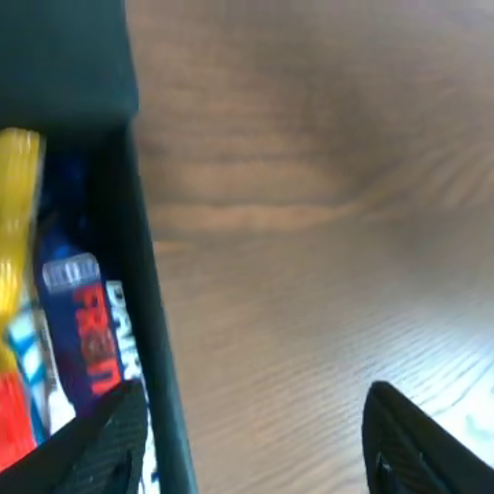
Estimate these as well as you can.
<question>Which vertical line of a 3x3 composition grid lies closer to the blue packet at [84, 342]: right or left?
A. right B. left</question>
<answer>B.</answer>
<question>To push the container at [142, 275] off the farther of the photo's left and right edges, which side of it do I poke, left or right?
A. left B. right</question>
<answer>A.</answer>
